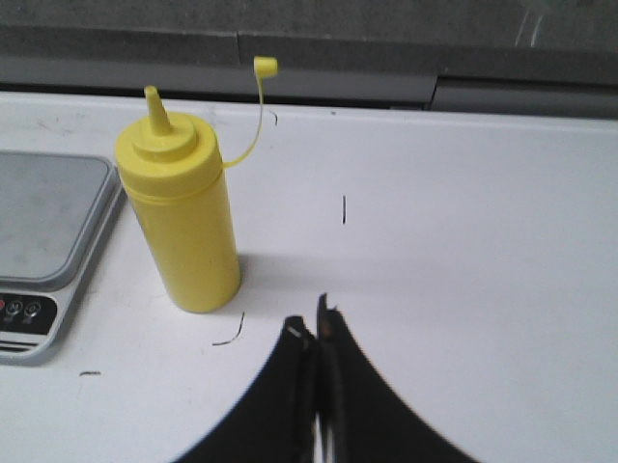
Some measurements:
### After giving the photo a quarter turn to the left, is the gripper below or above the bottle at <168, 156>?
Above.

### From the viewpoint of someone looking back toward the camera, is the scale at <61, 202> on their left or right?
Right.

